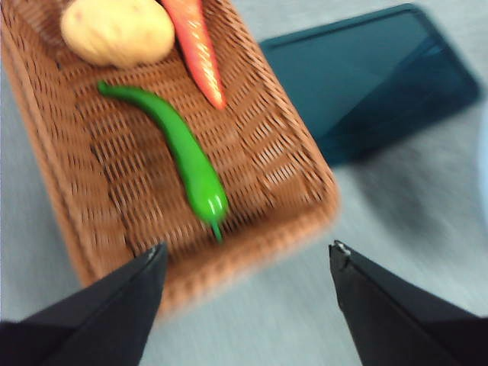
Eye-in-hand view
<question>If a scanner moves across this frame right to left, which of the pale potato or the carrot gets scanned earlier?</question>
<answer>The carrot.</answer>
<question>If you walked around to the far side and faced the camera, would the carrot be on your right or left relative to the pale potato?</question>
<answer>Left.</answer>
